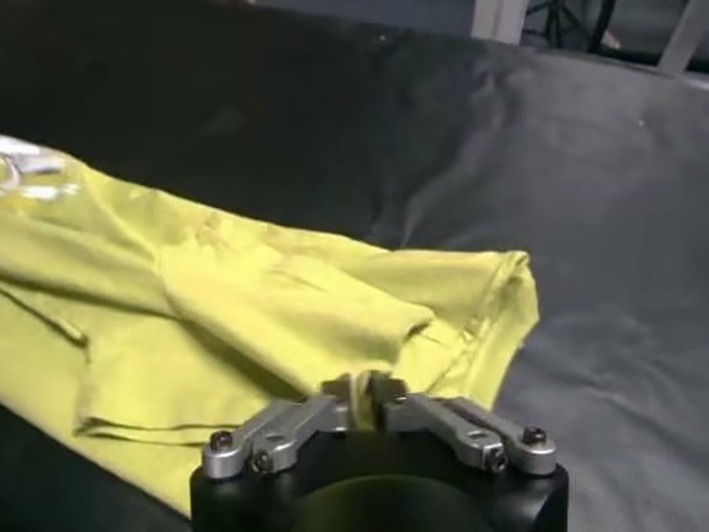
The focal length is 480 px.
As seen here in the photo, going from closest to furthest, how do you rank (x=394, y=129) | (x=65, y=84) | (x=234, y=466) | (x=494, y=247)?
(x=234, y=466), (x=494, y=247), (x=394, y=129), (x=65, y=84)

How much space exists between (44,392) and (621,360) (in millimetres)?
328

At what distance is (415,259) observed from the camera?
294 millimetres

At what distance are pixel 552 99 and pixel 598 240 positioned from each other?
0.188 metres

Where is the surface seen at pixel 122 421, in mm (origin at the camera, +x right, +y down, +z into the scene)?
(-125, 83, 249)

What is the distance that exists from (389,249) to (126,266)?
0.569 ft

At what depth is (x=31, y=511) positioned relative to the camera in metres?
0.224

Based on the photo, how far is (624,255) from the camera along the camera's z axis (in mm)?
334

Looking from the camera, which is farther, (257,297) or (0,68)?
(0,68)

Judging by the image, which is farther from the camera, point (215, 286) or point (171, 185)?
point (171, 185)

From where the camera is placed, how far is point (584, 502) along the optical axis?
0.746ft

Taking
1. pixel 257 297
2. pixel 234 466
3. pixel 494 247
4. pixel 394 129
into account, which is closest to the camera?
pixel 234 466

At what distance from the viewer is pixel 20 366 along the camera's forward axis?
0.268 m

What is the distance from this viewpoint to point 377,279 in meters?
0.293

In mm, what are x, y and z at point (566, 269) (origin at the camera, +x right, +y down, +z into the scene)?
(143, 2, 325)

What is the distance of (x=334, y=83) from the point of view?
49.2 cm

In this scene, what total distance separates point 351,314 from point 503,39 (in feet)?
3.552

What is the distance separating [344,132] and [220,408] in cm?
27.6

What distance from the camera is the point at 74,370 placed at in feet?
0.894

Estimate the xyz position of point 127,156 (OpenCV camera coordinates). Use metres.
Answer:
(-0.202, -0.097, 0.416)

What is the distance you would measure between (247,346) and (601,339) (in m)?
0.209

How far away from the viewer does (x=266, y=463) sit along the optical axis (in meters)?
0.147
